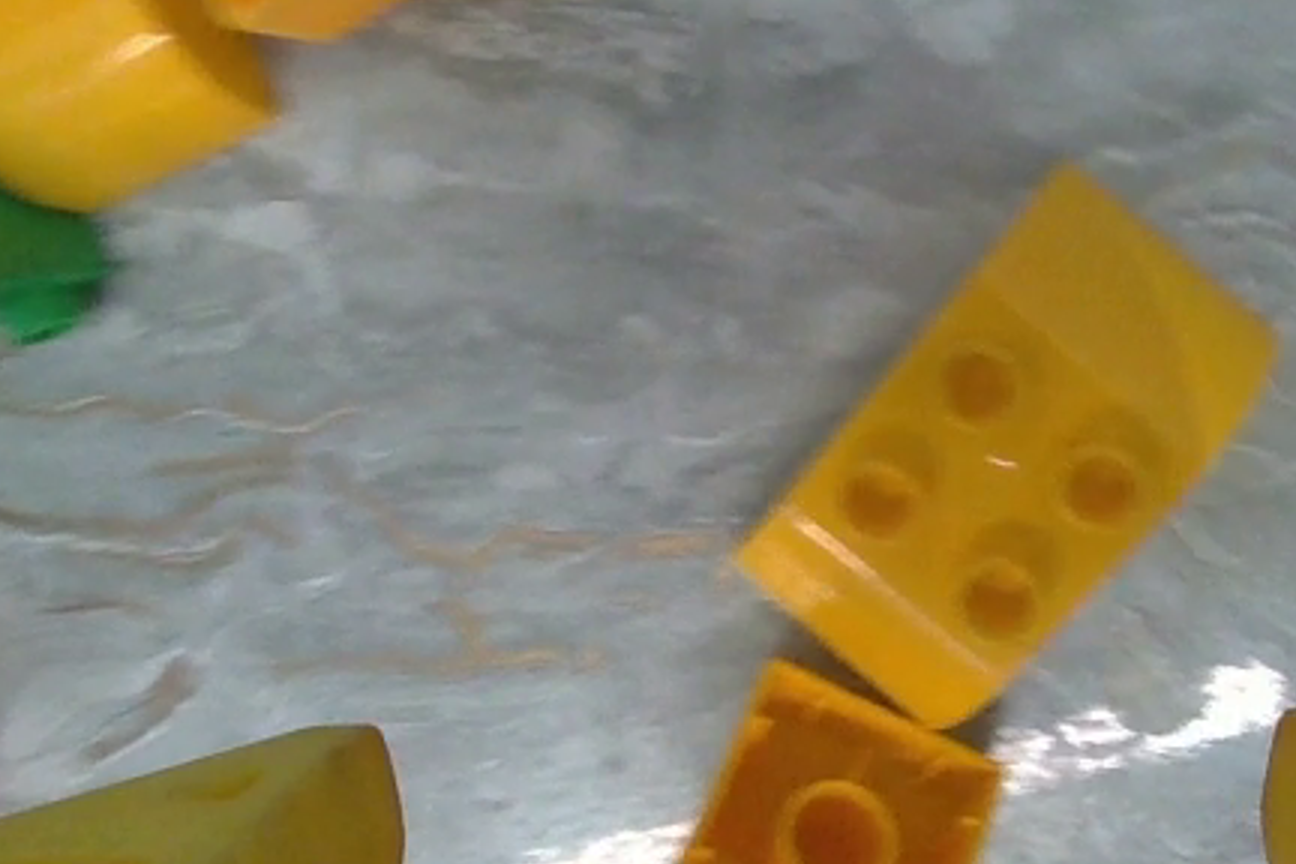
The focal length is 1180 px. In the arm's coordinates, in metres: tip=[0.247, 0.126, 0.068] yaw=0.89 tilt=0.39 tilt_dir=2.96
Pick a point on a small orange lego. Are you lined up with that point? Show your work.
Small orange lego: pixel (826, 841)
Where the gripper would land: (892, 626)
Gap right in the image: about -0.009 m
Gap up in the image: about -0.028 m
Image right, in the arm's axes = (cos(yaw), sin(yaw)) = (cos(0.89), sin(0.89)) = (0.629, 0.777)
Image up, in the arm's axes = (-sin(yaw), cos(yaw)) = (-0.777, 0.629)
Move = gap right * image right + gap up * image up = -0.009 * (0.629, 0.777) + (-0.028) * (-0.777, 0.629) = (0.016, -0.025) m
Goal = tip + move = (0.247, 0.126) + (0.016, -0.025) = (0.263, 0.101) m
Distance to move = sqrt(0.016^2 + (-0.025)^2) = 0.030 m
Lined up (within 0.02 m)? 0.030 >= 0.02, so no
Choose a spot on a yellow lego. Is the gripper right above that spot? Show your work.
Yellow lego: pixel (1009, 439)
Where the gripper would land: (892, 626)
Gap right in the image: about 0.013 m
Gap up in the image: about 0.021 m
Image right, in the arm's axes = (cos(yaw), sin(yaw)) = (cos(0.89), sin(0.89)) = (0.629, 0.777)
Image up, in the arm's axes = (-sin(yaw), cos(yaw)) = (-0.777, 0.629)
Move = gap right * image right + gap up * image up = 0.013 * (0.629, 0.777) + 0.021 * (-0.777, 0.629) = (-0.008, 0.023) m
Goal = tip + move = (0.247, 0.126) + (-0.008, 0.023) = (0.239, 0.149) m
Distance to move = sqrt((-0.008)^2 + 0.023^2) = 0.024 m
Lined up (within 0.02 m)? 0.024 >= 0.02, so no
